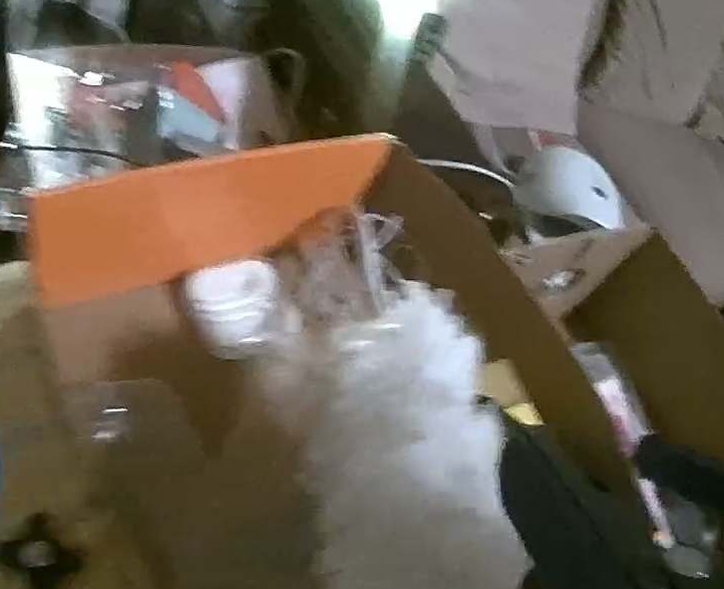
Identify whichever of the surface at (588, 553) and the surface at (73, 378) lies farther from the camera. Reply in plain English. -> That's the surface at (73, 378).
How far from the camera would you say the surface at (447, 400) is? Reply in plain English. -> Approximately 22.8 centimeters.
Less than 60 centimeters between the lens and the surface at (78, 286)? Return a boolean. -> True
